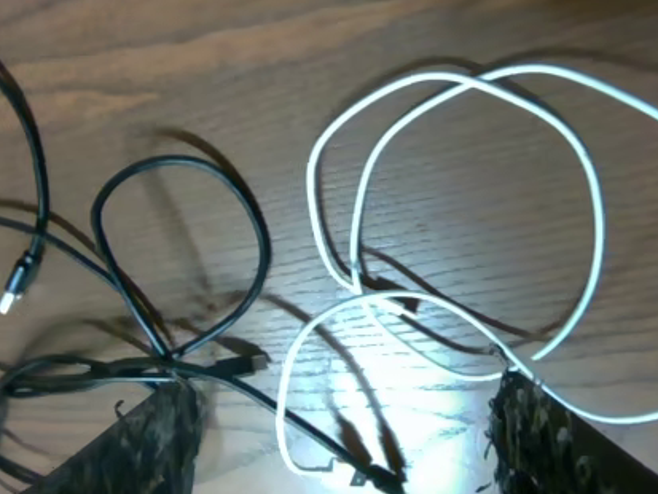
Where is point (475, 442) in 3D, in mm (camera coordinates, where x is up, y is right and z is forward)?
(-94, 71, 248)

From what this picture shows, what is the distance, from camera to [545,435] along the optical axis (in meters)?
0.072

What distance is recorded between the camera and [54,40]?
24.3 cm

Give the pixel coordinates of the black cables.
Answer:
[144, 246]

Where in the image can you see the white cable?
[574, 166]

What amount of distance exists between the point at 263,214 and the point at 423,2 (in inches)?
4.45

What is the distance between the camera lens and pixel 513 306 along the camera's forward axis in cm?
22.7

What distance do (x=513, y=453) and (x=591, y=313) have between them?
0.558 ft

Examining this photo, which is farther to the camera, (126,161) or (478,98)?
(126,161)

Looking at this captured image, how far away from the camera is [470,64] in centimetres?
20.5

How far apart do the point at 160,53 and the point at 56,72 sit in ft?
0.187

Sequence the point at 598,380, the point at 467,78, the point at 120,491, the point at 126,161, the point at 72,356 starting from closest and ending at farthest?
the point at 120,491 → the point at 467,78 → the point at 598,380 → the point at 126,161 → the point at 72,356

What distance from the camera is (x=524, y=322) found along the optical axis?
227mm

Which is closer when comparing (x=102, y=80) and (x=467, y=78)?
(x=467, y=78)

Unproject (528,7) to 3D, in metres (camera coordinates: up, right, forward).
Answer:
(0.091, 0.076, 0.195)

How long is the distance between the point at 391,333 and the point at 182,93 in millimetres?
146

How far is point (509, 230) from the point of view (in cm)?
21.8

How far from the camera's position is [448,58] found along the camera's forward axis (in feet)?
0.676

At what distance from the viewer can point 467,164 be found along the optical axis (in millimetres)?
215
